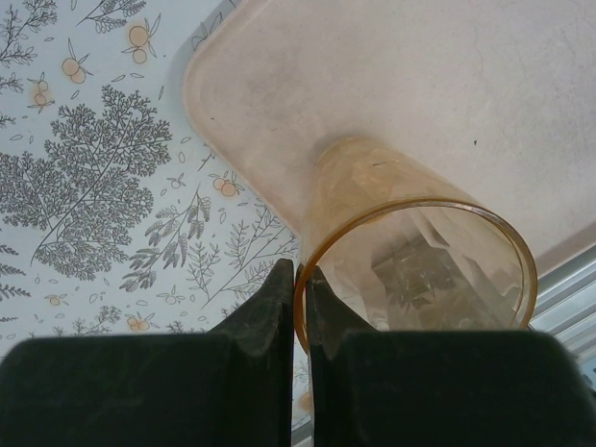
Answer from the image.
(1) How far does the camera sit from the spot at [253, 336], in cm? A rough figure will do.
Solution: Approximately 8 cm.
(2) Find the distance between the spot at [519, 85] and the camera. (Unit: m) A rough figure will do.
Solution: Maybe 0.23 m.
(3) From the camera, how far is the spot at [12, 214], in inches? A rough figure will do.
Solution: Close to 11 in.
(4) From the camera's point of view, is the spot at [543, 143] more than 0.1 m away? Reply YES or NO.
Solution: YES
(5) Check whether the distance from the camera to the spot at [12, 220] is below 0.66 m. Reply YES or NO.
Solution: YES
